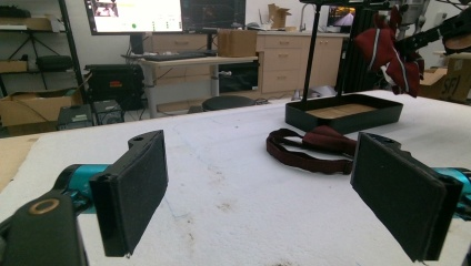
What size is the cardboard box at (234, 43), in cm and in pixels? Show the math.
True size ≈ 25.5 cm
Edge pixels: (219, 43), (256, 43)
Size in pixels = 256 - 219 = 37 px
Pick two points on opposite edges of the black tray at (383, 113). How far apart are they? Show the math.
True size ≈ 20.3 cm
Edge pixels: (286, 121), (402, 107)
Size in pixels = √((402 - 286)² + (121 - 107)²) = 117 px
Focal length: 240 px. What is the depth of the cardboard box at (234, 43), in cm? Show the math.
Distance = focal length · true size / size in pixels = 240 · 25.5 / 37 = 165.4 cm
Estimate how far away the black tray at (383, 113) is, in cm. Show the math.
Distance = focal length · true size / size in pixels = 240 · 20.3 / 117 = 41.6 cm
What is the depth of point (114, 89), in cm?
250.1
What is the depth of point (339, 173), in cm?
25.8
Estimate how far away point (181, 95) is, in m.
1.957
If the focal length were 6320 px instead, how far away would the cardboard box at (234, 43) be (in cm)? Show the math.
Distance = focal length · true size / size in pixels = 6320 · 25.5 / 37 = 4355.7 cm
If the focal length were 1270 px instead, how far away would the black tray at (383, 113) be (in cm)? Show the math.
Distance = focal length · true size / size in pixels = 1270 · 20.3 / 117 = 220.4 cm
